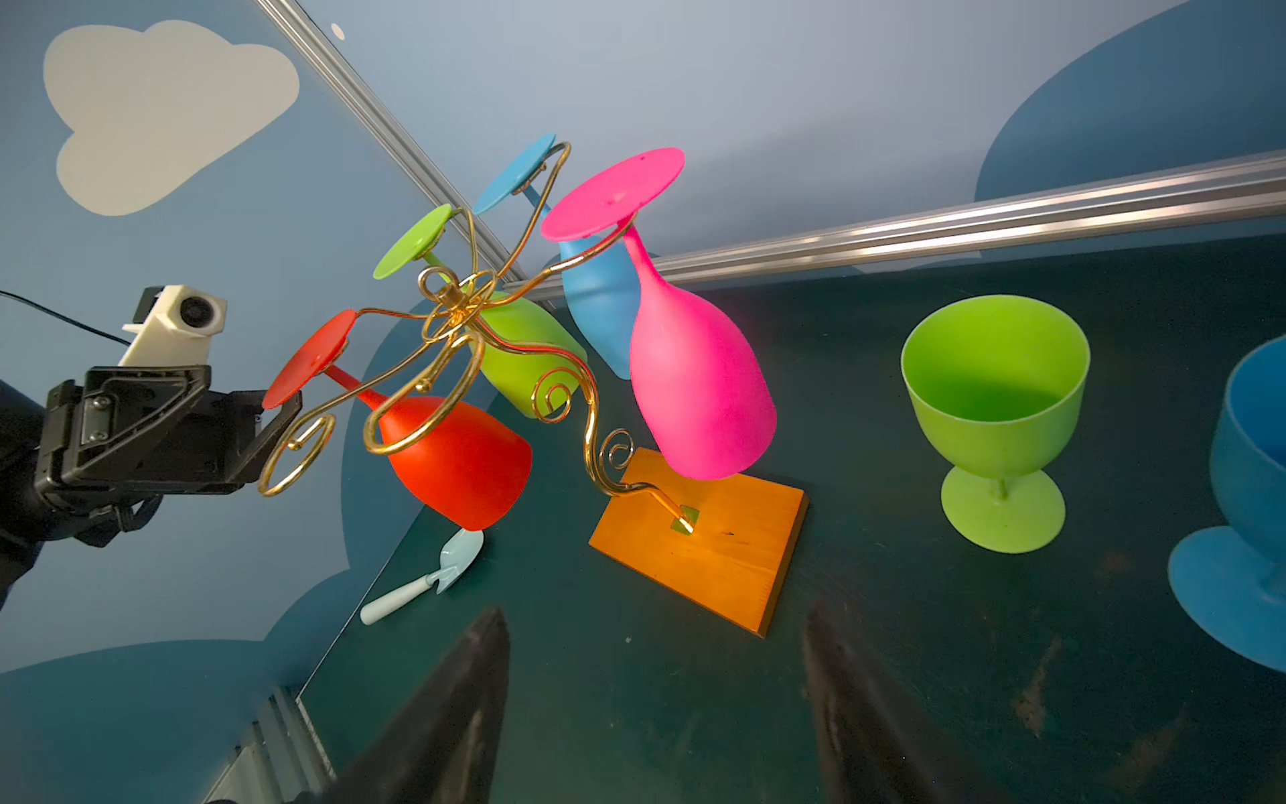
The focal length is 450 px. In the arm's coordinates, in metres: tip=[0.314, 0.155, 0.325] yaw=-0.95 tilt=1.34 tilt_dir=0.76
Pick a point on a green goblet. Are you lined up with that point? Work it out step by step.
Green goblet: at (998, 353)
Where the gripper would land if lowered straight down: below the picture
Gap right in the picture ≈ 0.155 m
Gap up in the picture ≈ 0.178 m
Picture right, in the arm's axes = (cos(yaw), sin(yaw)) = (cos(-0.95), sin(-0.95)) = (0.582, -0.813)
Picture up, in the arm's axes = (-sin(yaw), cos(yaw)) = (0.813, 0.582)
Move = gap right × picture right + gap up × picture up = 0.155 × (0.582, -0.813) + 0.178 × (0.813, 0.582) = (0.235, -0.022) m
Target = tip + move = (0.314, 0.155) + (0.235, -0.022) = (0.549, 0.133) m
Length of the move = √(0.235² + (-0.022)²) = 0.236 m
Lined up (within 0.02 m)? 0.236 ≥ 0.02, so no
